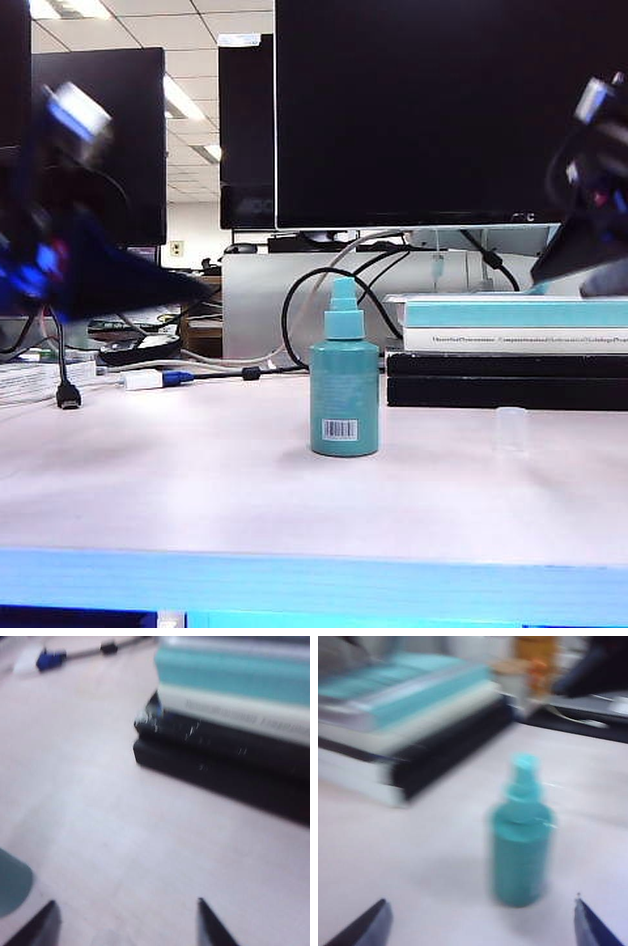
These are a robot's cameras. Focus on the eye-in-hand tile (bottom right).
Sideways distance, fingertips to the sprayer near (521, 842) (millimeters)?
16 mm to the right
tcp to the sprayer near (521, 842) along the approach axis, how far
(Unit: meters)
0.076 m
